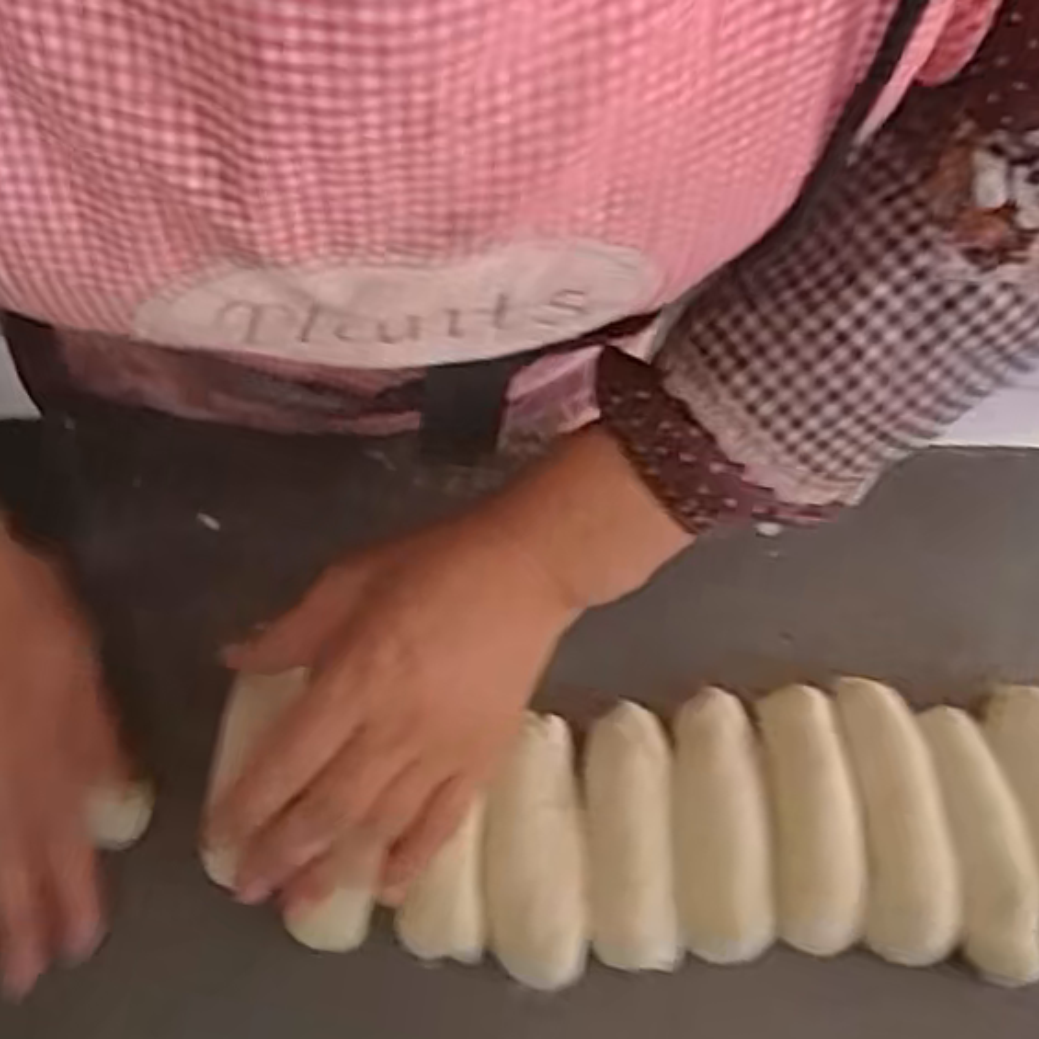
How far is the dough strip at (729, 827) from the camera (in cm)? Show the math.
Edges: (709, 687), (729, 965)
True size: about 11.6 cm
Apparent size = sqrt((729 - 709)^2 + (965 - 687)^2) = 279 px
Focal length: about 1150 px
Depth = focal length * true size / apparent size = 1150 * 11.6 / 279 = 47.8 cm
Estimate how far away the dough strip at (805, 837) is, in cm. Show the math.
Edges: (801, 685), (827, 955)
True size: about 11.3 cm
Apparent size = sqrt((827 - 801)^2 + (955 - 685)^2) = 271 px
Depth = focal length * true size / apparent size = 1150 * 11.3 / 271 = 48.0 cm
